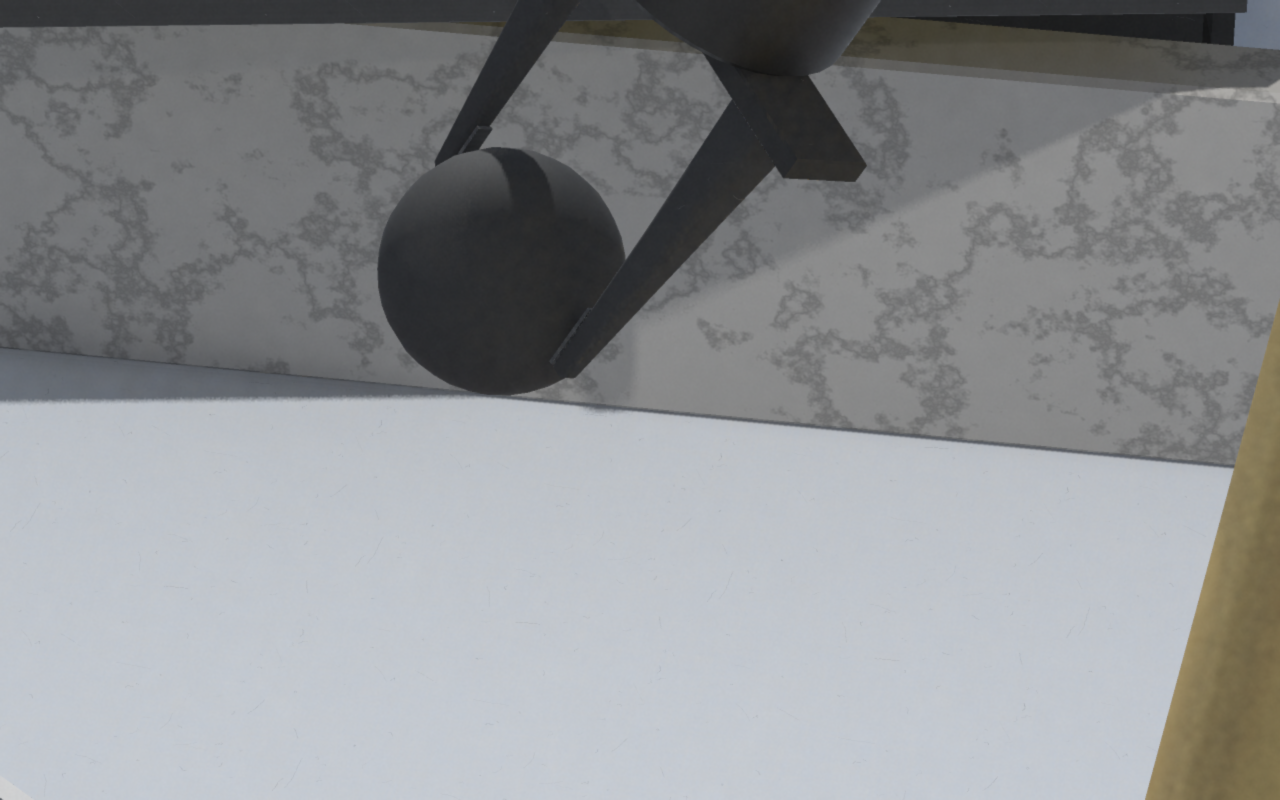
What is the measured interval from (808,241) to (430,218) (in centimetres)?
184.3

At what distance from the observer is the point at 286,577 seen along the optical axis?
9.947 feet

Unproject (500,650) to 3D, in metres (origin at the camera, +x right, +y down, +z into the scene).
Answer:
(-0.076, 0.136, 2.976)

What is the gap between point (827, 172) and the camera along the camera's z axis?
1.17m

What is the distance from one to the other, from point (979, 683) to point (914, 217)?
274mm

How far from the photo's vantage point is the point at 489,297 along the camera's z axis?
1222 mm

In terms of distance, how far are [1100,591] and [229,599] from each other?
0.48 m

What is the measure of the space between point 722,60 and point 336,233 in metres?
1.96

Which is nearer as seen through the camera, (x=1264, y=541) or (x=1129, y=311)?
(x=1264, y=541)

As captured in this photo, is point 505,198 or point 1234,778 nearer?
point 1234,778

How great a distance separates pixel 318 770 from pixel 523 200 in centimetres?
169.0

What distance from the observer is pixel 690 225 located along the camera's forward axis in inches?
47.10

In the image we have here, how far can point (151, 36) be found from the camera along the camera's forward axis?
3.07 metres

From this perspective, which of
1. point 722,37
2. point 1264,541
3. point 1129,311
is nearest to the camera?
point 1264,541

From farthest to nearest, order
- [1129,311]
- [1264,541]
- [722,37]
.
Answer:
[1129,311]
[722,37]
[1264,541]

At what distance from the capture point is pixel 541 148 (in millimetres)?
3062

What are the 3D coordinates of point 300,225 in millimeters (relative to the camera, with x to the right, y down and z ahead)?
(-194, -100, 3122)

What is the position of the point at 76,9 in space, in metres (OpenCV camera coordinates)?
(-0.300, -0.208, 2.914)

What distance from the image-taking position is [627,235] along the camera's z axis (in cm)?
308.5

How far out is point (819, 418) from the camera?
3.13 m

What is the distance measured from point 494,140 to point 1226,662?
6.669 feet

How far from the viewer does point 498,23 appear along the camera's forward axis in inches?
119.22

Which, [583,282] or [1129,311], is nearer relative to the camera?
[583,282]
